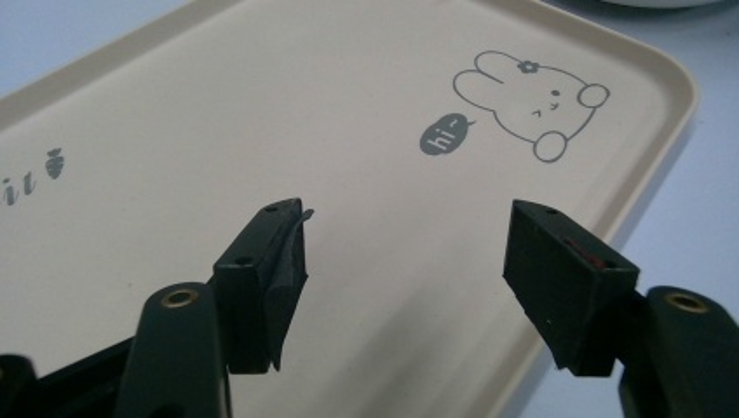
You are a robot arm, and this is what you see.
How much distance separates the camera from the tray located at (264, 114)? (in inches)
9.3 inches
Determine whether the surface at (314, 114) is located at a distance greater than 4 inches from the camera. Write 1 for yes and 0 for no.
1
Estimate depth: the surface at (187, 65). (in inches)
10.2 inches
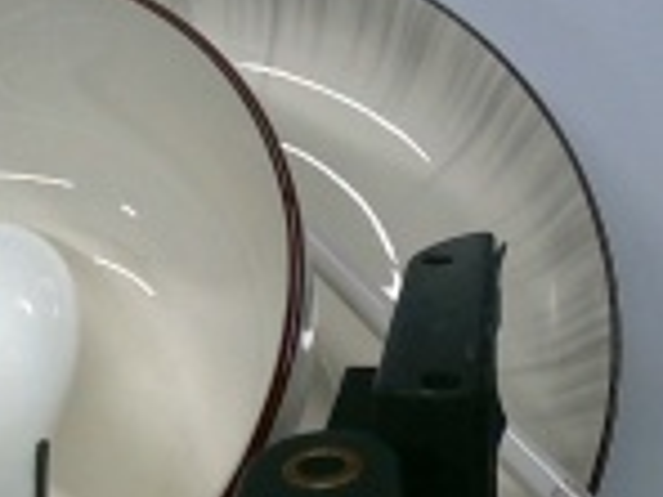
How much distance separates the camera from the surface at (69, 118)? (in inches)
7.1 inches
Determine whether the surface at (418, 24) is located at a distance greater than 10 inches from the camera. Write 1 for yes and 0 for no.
0
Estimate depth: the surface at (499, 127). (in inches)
7.9 inches
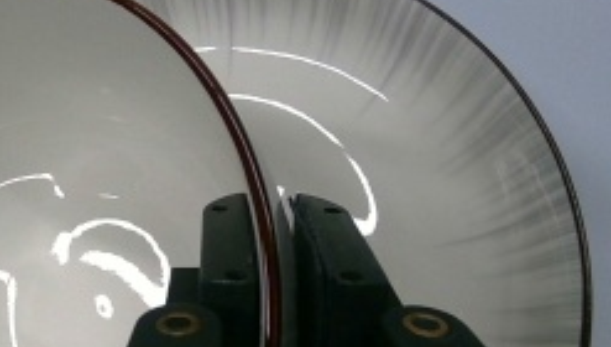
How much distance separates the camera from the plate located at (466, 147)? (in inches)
5.7 inches
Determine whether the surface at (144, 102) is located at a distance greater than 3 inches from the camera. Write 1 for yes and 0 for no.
1
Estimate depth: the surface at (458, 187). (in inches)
5.7 inches
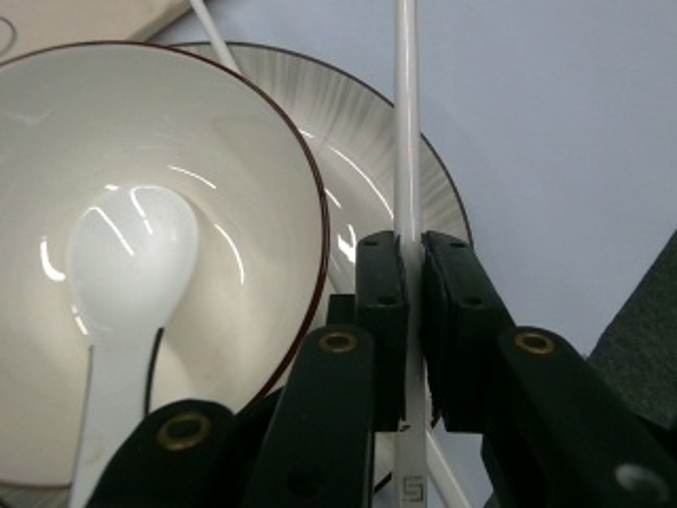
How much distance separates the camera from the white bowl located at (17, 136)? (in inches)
5.5 inches
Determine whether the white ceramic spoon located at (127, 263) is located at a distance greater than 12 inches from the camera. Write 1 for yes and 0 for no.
0
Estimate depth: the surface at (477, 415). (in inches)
3.1 inches
